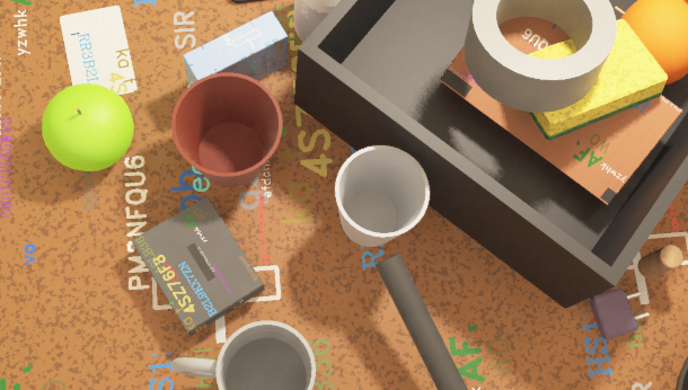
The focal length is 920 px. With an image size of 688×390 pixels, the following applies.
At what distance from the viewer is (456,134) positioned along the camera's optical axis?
32.48 inches

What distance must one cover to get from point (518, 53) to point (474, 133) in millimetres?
141

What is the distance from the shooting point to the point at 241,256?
0.75 metres

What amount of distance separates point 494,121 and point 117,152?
1.095ft

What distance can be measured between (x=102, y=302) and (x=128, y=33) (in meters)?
0.24

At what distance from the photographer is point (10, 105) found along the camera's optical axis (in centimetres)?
80.2

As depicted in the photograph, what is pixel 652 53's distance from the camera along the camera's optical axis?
0.79 meters

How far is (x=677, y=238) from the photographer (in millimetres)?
820

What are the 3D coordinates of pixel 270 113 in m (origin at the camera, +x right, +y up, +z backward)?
(-0.061, 0.068, -0.756)

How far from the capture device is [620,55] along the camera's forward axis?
2.480 ft

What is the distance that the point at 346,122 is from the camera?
77.3 cm

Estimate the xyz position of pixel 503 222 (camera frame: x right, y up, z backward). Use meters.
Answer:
(0.126, -0.022, -0.723)

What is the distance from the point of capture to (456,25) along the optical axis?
853mm
